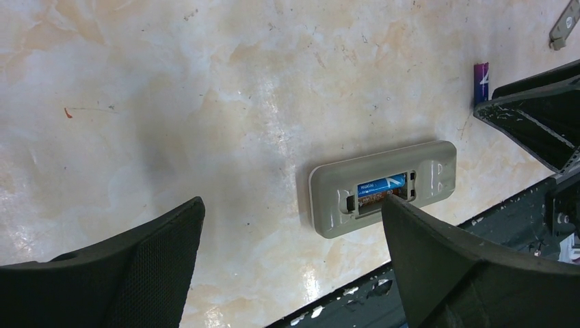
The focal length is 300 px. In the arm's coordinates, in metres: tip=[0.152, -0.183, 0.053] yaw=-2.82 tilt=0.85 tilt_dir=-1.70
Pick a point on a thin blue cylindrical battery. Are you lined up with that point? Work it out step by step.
Thin blue cylindrical battery: at (391, 182)
Going straight down, the gripper lands at: (264, 186)
Gap right in the picture: about 0.086 m
Gap up in the picture: about -0.001 m
Picture right, in the arm's axes = (cos(yaw), sin(yaw)) = (cos(-2.82), sin(-2.82)) = (-0.949, -0.316)
Picture up, in the arm's axes = (-sin(yaw), cos(yaw)) = (0.316, -0.949)
Move = gap right * picture right + gap up * picture up = 0.086 * (-0.949, -0.316) + (-0.001) * (0.316, -0.949) = (-0.082, -0.026) m
New position = tip + move = (0.152, -0.183) + (-0.082, -0.026) = (0.070, -0.209) m
Length of the move = sqrt((-0.082)^2 + (-0.026)^2) = 0.086 m
Lined up (within 0.02 m)? 0.086 >= 0.02, so no
